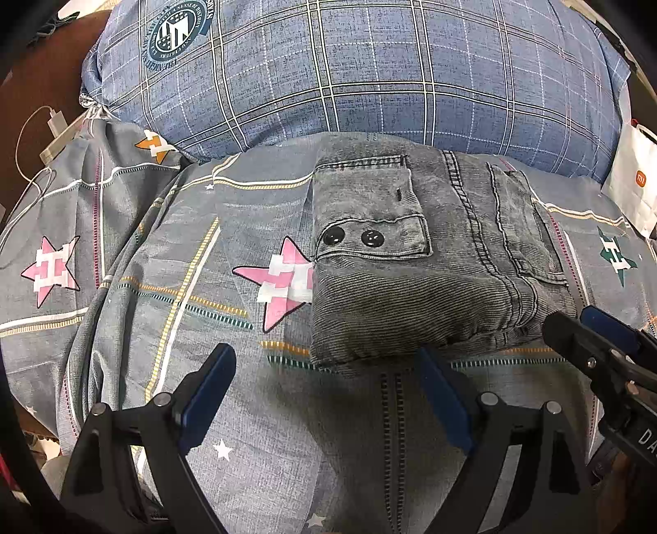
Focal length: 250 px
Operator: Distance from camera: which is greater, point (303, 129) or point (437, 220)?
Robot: Point (303, 129).
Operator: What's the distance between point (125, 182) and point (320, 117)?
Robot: Approx. 31.7 centimetres.
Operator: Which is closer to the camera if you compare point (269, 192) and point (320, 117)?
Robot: Point (269, 192).
